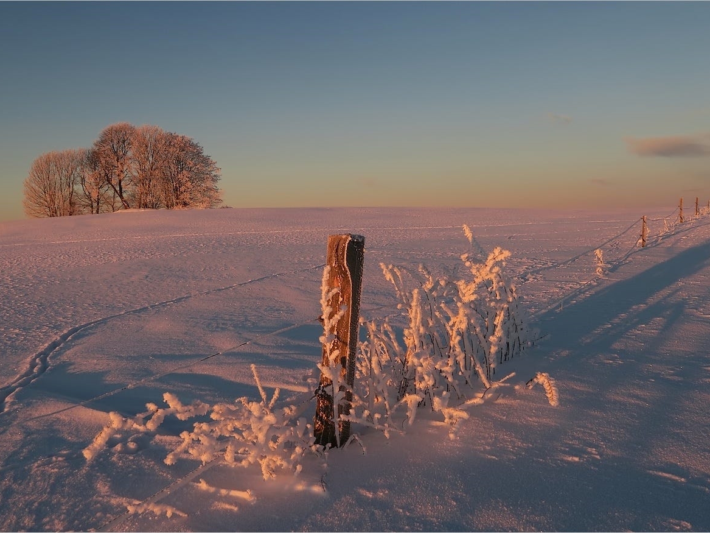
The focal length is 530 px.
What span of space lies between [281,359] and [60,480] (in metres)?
2.33

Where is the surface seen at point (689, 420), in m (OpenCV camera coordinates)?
(1.98, 0.91, 3.14)

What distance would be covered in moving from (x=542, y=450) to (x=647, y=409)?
3.05ft

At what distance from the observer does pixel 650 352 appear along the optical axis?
444 cm

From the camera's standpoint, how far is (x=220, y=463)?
9.45 feet

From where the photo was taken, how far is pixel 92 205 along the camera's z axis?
37544 millimetres

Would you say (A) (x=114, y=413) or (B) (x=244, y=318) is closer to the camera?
(A) (x=114, y=413)

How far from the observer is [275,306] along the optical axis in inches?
289

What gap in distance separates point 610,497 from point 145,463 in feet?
8.03

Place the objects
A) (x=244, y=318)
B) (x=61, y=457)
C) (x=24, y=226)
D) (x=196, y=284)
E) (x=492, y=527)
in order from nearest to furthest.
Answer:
(x=492, y=527)
(x=61, y=457)
(x=244, y=318)
(x=196, y=284)
(x=24, y=226)

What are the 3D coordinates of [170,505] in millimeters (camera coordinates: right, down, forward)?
(-883, 1141, 2509)

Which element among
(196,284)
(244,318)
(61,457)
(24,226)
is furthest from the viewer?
(24,226)

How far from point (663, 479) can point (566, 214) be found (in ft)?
89.4

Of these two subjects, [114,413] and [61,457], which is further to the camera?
[61,457]

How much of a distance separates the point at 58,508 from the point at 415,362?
2032mm

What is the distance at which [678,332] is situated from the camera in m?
5.01

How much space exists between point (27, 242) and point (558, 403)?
52.4ft

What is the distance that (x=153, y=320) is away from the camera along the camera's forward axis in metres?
6.58

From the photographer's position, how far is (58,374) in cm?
478

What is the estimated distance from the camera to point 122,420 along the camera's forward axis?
2641 millimetres

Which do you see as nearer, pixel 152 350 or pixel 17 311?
pixel 152 350

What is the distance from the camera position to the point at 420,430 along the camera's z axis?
3.18 meters

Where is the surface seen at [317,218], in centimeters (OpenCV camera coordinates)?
(-165, -206, 2293)
